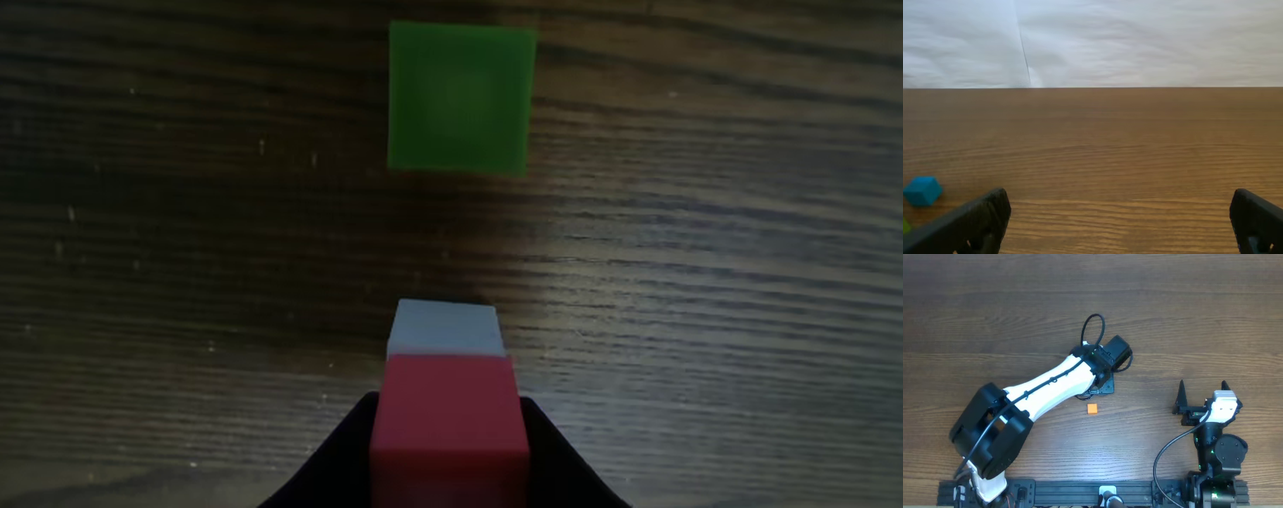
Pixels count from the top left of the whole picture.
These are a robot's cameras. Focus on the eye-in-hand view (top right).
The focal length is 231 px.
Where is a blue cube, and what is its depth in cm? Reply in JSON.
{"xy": [922, 190], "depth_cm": 29.5}
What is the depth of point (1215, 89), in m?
0.620
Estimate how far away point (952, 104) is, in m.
0.555
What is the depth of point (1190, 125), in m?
0.471
